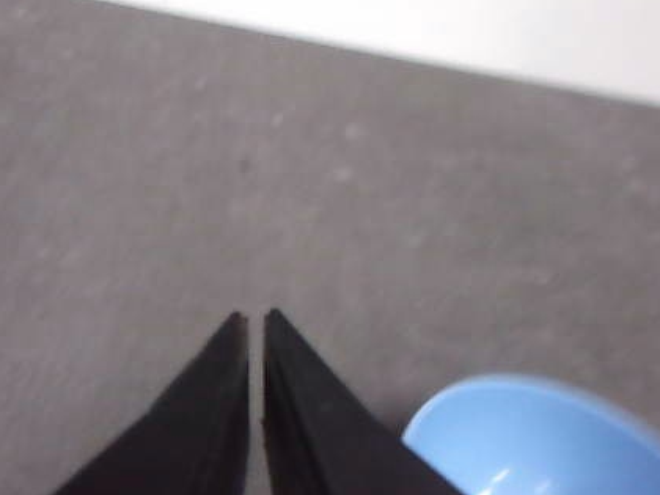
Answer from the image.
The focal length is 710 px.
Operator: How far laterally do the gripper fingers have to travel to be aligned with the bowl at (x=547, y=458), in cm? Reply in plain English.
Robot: Relative to the jaws, the side-to-side position of the bowl at (x=547, y=458) is 12.4 cm to the right.
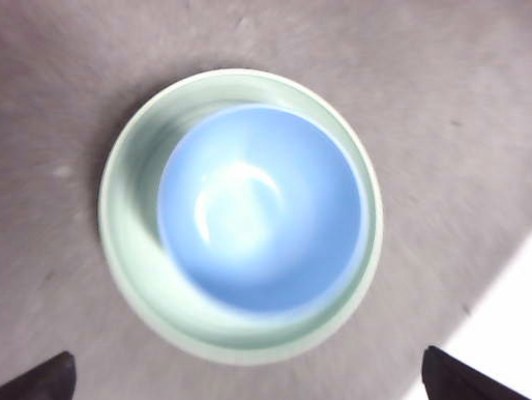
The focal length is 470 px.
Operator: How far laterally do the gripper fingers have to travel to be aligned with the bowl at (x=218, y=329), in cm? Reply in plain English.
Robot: Relative to the jaws, the side-to-side position of the bowl at (x=218, y=329) is 2.4 cm to the left.
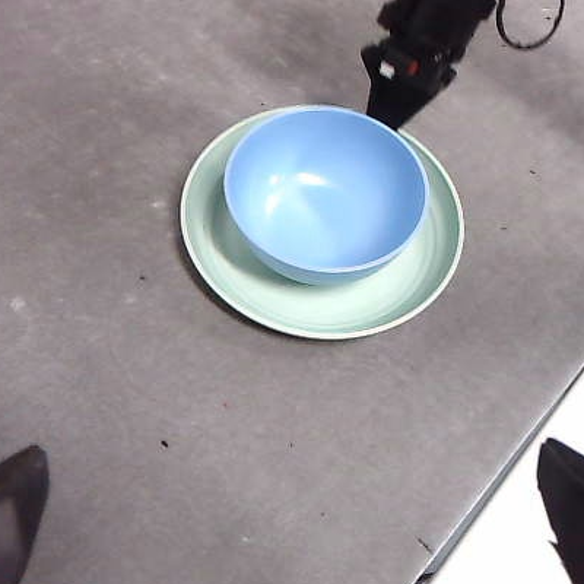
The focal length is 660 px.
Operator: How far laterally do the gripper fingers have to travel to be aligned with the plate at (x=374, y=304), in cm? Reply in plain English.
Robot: Relative to the jaws, the side-to-side position of the plate at (x=374, y=304) is 5.3 cm to the right.
